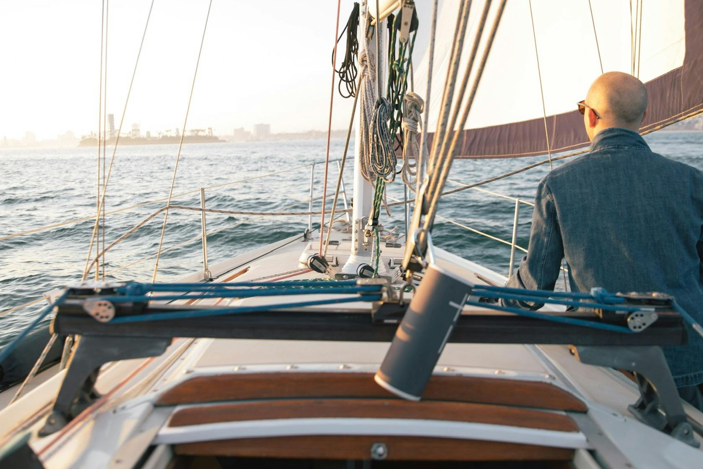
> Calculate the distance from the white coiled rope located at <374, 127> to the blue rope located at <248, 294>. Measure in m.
1.024 m.
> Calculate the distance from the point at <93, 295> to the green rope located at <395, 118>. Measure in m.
1.217 m.
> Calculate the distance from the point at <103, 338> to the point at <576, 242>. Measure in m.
0.952 m.
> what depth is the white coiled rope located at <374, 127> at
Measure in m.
1.943 m.
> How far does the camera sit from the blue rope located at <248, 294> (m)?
1.046 m.
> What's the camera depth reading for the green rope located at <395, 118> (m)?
1.976 m.
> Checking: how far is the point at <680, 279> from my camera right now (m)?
1.161 m.
